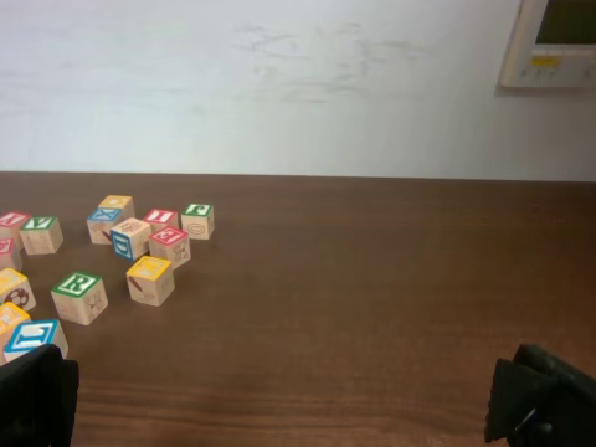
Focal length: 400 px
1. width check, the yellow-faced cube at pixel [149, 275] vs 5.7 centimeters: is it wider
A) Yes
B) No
B)
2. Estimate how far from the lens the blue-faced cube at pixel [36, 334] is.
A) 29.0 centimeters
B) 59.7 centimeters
A)
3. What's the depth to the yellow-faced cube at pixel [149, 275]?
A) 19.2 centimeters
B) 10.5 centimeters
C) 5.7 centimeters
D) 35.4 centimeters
D)
